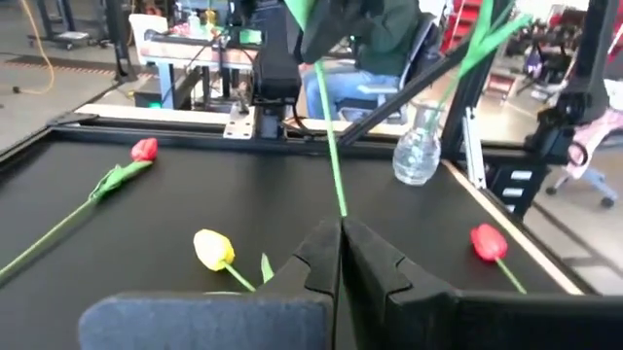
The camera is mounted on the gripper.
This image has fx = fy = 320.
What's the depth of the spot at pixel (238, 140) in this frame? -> 56.4 centimetres
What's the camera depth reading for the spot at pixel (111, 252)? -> 32.9 centimetres
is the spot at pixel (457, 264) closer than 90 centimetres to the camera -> Yes
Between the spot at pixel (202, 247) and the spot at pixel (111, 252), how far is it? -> 10.2 centimetres
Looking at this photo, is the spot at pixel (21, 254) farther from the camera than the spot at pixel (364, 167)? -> No
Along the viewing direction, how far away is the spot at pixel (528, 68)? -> 483.2 centimetres
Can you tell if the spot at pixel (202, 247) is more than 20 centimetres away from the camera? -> Yes
